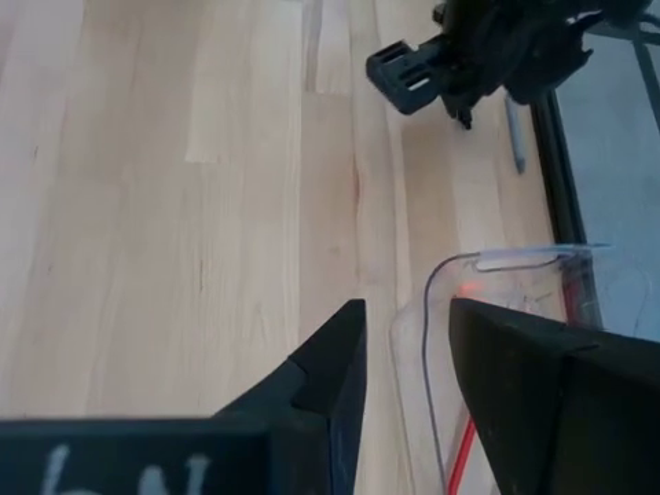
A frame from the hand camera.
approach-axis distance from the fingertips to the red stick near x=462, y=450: 17.2 cm
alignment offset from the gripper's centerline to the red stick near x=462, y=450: right 6.0 cm; down 21.3 cm
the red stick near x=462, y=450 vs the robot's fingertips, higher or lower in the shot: lower
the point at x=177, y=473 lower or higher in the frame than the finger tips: lower
